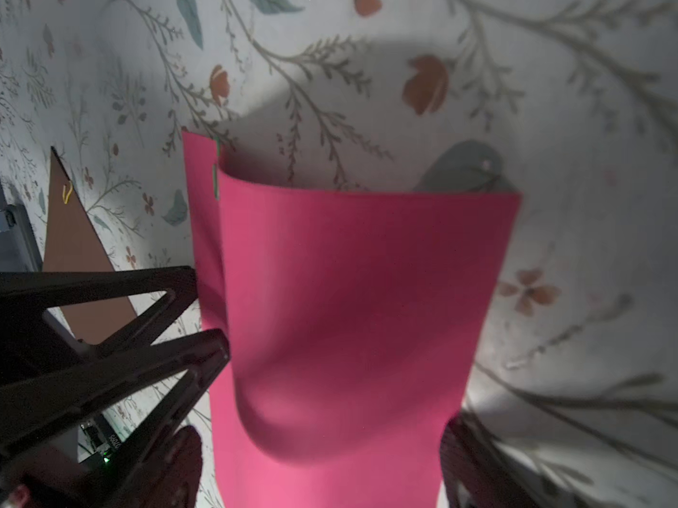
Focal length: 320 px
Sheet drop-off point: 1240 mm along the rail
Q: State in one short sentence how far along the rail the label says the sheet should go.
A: The label says the sheet should go 1240 mm along the rail.
Q: What depth would a depth sensor at the camera report for the point at (134, 142)? Use a full sentence.
A: Seen from the camera, the point at (134, 142) lies at a depth of 16.2 cm.
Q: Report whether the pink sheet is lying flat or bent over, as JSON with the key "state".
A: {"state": "bent over"}
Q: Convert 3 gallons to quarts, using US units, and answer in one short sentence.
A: Three US gallons equal 12 US quarts.
Q: is the spot at (66, 192) nearer to camera compared to the point at (561, 493)
A: no
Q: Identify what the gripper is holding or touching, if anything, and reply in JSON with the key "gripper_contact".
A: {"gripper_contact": "pink sheet"}
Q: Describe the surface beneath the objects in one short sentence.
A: The surface is pale with a pattern of leaves, stems and orange-brown flowers.
